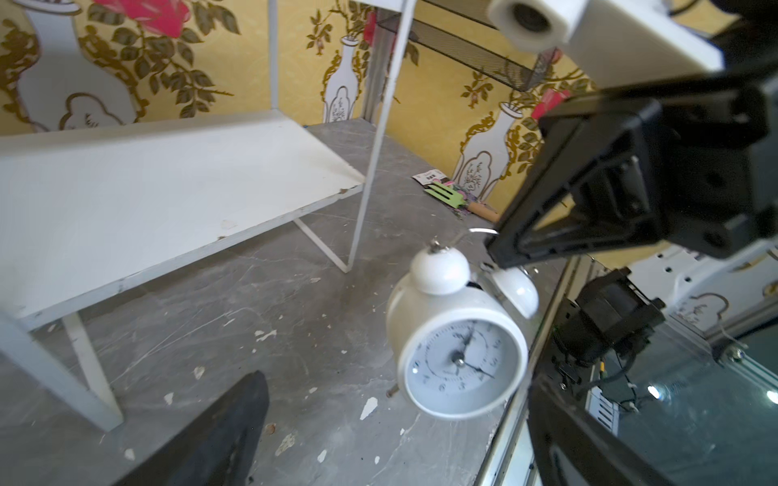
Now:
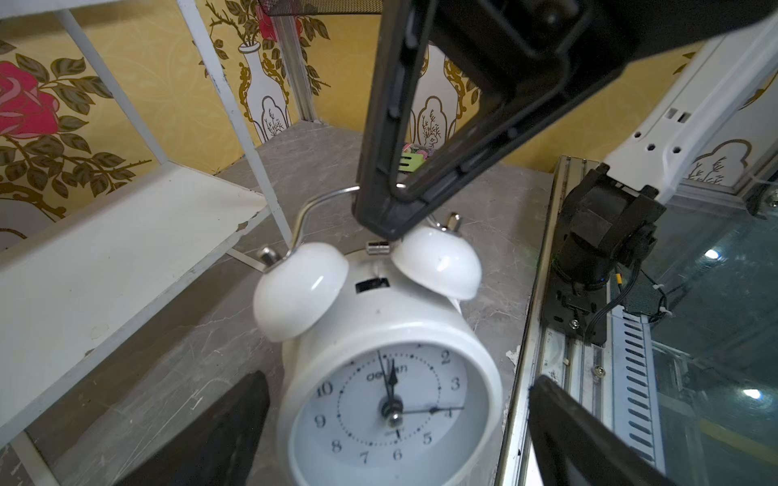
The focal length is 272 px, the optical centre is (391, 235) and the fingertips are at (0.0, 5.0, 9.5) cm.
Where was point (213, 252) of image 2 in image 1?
[319, 202]
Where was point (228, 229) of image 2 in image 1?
[332, 189]
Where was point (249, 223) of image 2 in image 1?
[347, 191]
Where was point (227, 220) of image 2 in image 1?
[330, 181]
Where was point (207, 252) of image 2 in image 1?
[315, 200]
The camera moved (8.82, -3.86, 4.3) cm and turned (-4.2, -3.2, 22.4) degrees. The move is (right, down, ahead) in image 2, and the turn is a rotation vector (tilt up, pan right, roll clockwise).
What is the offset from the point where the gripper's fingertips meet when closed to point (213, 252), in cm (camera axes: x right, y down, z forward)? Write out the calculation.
Same point in image 1: (319, 202)
Lens distortion: small
With the camera's turn undone = (319, 202) rotated by (4.2, 3.2, -22.4) degrees = (323, 210)
Parallax in x = 323 - 213 = 110 px
Pixels from centre = 323 - 391 = -68 px
Depth = (focal length · move right - pixels from centre · move ahead) / parallax = (272 · 8.82 - (-68) · 4.3) / 110 = (2399.04 - (-292.4)) / 110 = 2691.44 / 110 = 24.5 cm
Right of the camera = (x - centre x) · depth / focal length = (213 - 391) · 24.5 / 272 = -16.0 cm
Down from the camera = (y - centre y) · depth / focal length = (252 - 235) · 24.5 / 272 = 1.5 cm
From the fingertips = (right, down, depth) - fingertips = (-16.0, 1.5, 24.5) - (0.0, 5.0, 9.5) = (-16.0, -3.5, 15.0) cm
Is that point where the fingertips would close? no
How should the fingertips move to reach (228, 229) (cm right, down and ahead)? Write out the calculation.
Same point in image 1: (332, 189)
Lens distortion: small
With the camera's turn undone = (332, 189) rotated by (4.2, 3.2, -22.4) degrees = (330, 193)
Parallax in x = 330 - 228 = 102 px
Pixels from centre = 330 - 391 = -61 px
Depth = (focal length · move right - pixels from centre · move ahead) / parallax = (272 · 8.82 - (-61) · 4.3) / 102 = (2399.04 - (-262.3)) / 102 = 2661.34 / 102 = 26.1 cm
Right of the camera = (x - centre x) · depth / focal length = (228 - 391) · 26.1 / 272 = -15.6 cm
Down from the camera = (y - centre y) · depth / focal length = (229 - 235) · 26.1 / 272 = -0.6 cm
From the fingertips = (right, down, depth) - fingertips = (-15.6, -0.6, 26.1) - (0.0, 5.0, 9.5) = (-15.6, -5.6, 16.6) cm
Is that point where the fingertips would close? no
